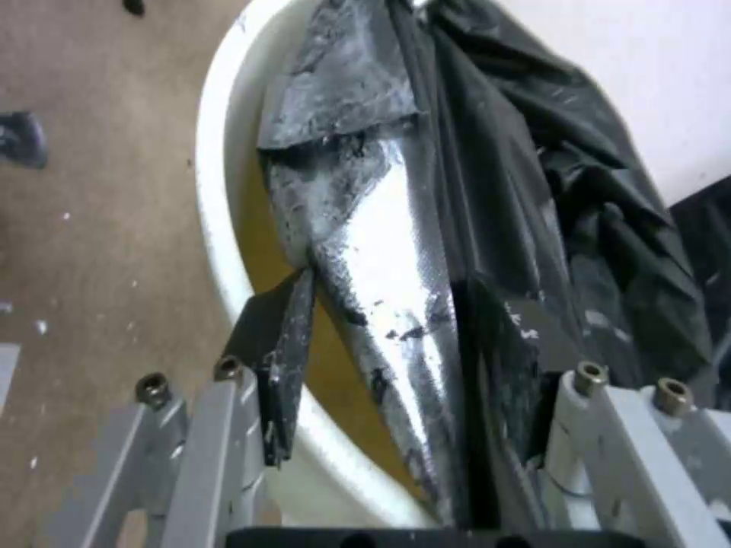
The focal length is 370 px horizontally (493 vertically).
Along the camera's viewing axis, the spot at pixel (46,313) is 0.456 m out.
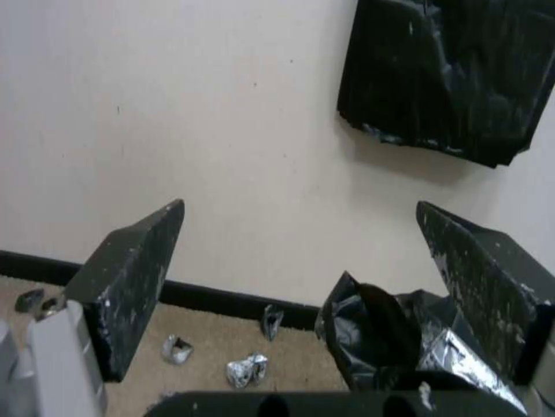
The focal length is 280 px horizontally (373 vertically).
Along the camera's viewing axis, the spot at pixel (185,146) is 0.572 m out.
